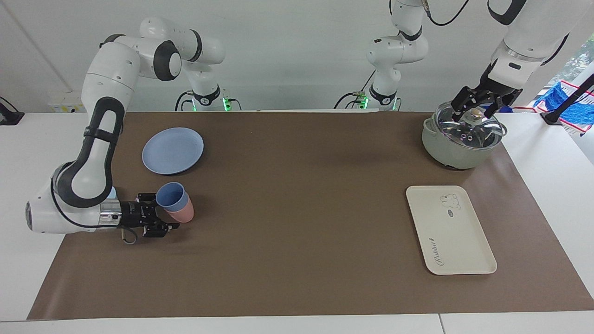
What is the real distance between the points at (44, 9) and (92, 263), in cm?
138.0
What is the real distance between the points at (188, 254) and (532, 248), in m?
1.09
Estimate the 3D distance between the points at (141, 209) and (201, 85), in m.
0.63
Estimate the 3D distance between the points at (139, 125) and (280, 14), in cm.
91.9
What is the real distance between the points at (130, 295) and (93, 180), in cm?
38.2
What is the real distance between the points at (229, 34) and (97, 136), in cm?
117.0
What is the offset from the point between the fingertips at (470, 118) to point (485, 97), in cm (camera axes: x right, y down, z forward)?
-1.6, -3.4, -8.3
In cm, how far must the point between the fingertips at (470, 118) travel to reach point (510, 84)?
19.9
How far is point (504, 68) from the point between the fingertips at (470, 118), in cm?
20.8
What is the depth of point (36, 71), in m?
1.70
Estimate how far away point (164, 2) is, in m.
1.44
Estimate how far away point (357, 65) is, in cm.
178.2
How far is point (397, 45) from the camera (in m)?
1.11
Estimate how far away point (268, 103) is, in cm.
202.0
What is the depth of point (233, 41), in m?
1.62
